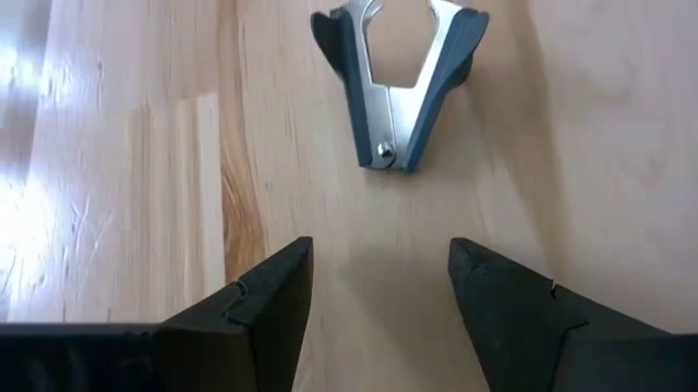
I'd like the distance from the camera to the spot at pixel x=490, y=229. (in cm)

11.2 cm

whether the spot at pixel x=340, y=124 is farther from the viewer than the dark grey staple remover at x=405, y=110

Yes

Measure the spot at pixel x=132, y=95 to the dark grey staple remover at x=405, y=110, straight line. (in cm)

11.8 cm

Which sits in front relative to the camera, the spot at pixel x=529, y=283 or the spot at pixel x=456, y=183?

The spot at pixel x=529, y=283

So how far away from us is the spot at pixel x=212, y=221 in this picture? (in cm)

12.8 cm

How much distance lies between the spot at pixel x=456, y=183 and the spot at pixel x=340, y=124, point to point? (in cm)

4.6 cm

